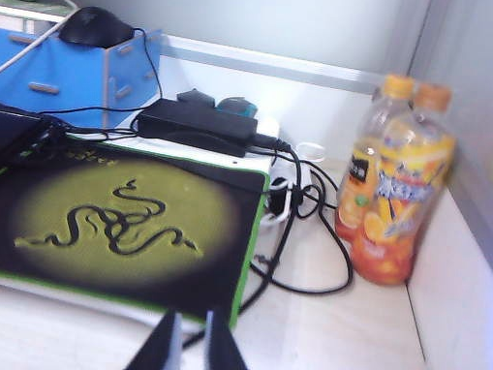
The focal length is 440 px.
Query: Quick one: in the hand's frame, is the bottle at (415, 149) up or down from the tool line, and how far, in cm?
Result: down by 15.2 centimeters
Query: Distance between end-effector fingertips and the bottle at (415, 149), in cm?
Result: around 37.8 centimeters
